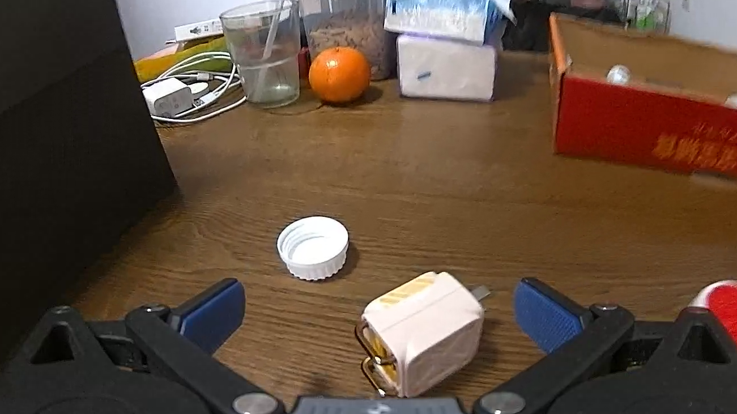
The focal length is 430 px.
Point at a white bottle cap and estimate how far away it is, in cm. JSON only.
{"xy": [314, 248], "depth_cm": 23.8}
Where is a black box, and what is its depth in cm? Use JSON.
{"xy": [26, 95], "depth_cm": 18.8}
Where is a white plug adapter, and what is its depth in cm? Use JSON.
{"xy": [423, 341], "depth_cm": 15.3}
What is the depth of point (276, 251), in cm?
25.8
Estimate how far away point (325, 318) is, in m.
0.212
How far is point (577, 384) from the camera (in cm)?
6.7
